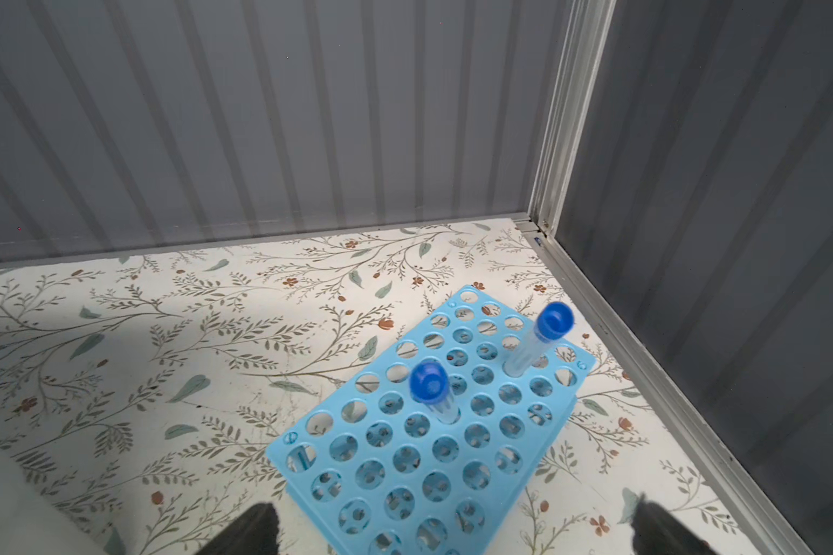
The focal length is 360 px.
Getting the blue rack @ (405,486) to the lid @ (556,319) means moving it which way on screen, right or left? right
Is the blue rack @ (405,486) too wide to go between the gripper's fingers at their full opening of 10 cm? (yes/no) yes
